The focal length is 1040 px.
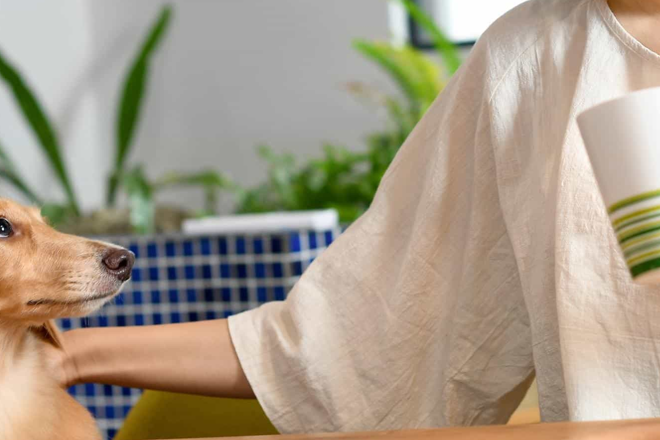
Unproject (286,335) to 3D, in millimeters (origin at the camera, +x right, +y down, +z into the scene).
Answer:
(-42, 112, 1015)

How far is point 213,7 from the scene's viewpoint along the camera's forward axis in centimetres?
483

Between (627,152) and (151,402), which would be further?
(151,402)

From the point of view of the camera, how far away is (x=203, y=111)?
4.89m

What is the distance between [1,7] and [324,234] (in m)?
3.42

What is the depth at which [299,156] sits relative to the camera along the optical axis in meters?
4.64

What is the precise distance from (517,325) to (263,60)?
3802mm

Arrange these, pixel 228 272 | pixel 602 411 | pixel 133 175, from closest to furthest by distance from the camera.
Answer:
pixel 602 411 → pixel 228 272 → pixel 133 175

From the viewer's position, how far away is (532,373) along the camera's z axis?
1.06m

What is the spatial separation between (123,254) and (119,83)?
13.5 feet

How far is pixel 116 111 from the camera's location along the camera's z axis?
5.03 m

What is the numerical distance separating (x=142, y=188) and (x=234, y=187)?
1.24ft

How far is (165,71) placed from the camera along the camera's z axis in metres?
4.98

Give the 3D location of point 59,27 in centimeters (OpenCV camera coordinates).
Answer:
(-131, -93, 503)

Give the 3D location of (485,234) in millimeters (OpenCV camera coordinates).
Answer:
(155, 14, 1040)

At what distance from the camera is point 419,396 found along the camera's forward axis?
1.06 m

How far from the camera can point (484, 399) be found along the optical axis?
41.4 inches

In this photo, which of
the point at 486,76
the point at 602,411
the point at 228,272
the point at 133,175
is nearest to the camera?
the point at 602,411

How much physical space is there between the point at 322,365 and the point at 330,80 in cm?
363

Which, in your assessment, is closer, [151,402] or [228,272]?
[151,402]

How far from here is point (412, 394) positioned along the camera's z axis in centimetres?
106

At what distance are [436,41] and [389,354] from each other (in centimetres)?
304
